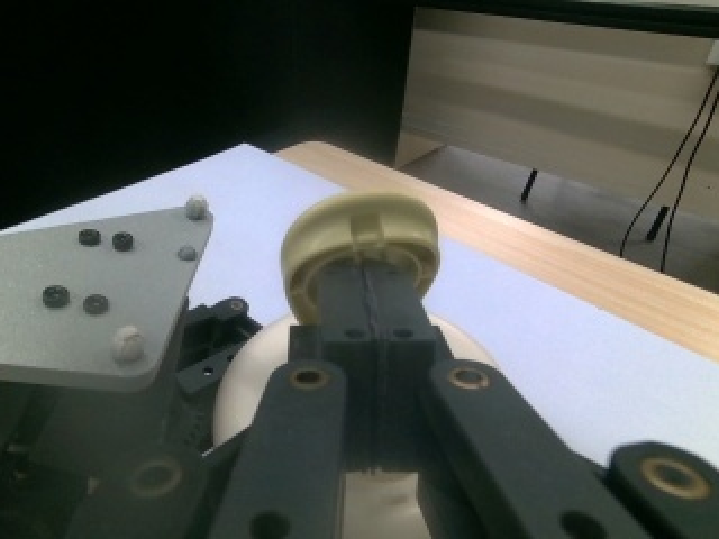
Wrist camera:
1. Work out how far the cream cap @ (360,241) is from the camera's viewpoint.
around 103 millimetres
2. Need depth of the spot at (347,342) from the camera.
around 77 millimetres
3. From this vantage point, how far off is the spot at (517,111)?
around 1428 millimetres
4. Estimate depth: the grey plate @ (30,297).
around 81 millimetres
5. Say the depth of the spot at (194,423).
around 141 millimetres
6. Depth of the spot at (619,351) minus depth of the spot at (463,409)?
around 234 millimetres
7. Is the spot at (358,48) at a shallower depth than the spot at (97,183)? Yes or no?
no
